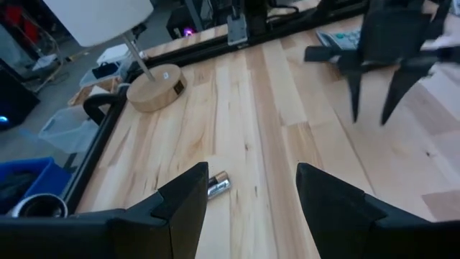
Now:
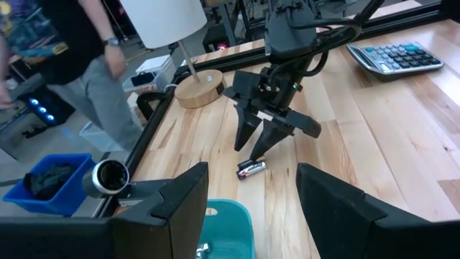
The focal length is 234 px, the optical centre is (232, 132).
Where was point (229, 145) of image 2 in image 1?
[189, 159]
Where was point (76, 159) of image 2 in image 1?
[37, 164]
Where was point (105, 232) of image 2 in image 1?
on the gripper
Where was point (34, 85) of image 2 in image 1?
out of view
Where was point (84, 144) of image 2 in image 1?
[45, 148]
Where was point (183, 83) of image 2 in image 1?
[136, 82]
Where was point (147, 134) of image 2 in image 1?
[97, 148]
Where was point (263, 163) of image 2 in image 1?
[227, 182]
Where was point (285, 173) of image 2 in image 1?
[253, 193]
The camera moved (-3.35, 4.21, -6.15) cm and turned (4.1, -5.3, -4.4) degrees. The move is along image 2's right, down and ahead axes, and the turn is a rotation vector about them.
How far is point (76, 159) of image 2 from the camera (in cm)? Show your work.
Same point in image 1: (37, 164)
Lens distortion: small
Corrected for the turn = (37, 164) rotated by (-4.1, 5.3, 4.4) degrees = (67, 165)
Disparity in x = 67 − 76 = -9 px, too small to triangulate
Depth ≈ 193.2 cm
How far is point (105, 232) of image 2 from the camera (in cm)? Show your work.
Same point in image 1: it moves with the camera, so can't triangulate
Depth ≈ 3.5 cm
